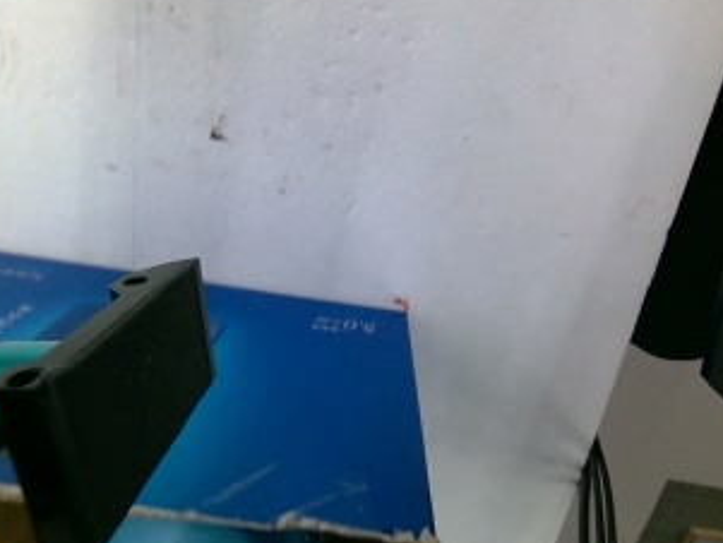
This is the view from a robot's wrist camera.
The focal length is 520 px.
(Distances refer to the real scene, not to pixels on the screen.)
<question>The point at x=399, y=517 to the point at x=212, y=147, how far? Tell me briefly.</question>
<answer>Approximately 20.1 cm.</answer>
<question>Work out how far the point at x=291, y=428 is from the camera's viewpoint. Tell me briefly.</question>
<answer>18.7 cm or so.</answer>
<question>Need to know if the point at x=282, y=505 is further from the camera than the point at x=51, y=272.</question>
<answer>No</answer>
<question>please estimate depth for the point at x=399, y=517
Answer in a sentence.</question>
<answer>The camera is 15.5 cm from the point at x=399, y=517.</answer>
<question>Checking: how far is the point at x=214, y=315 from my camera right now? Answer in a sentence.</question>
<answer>It's 26.0 cm away.</answer>
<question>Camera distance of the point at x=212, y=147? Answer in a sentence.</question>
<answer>I'd say 27.4 cm.</answer>
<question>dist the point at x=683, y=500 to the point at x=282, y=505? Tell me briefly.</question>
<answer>132.5 cm</answer>
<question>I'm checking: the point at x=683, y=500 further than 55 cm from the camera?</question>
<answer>Yes</answer>
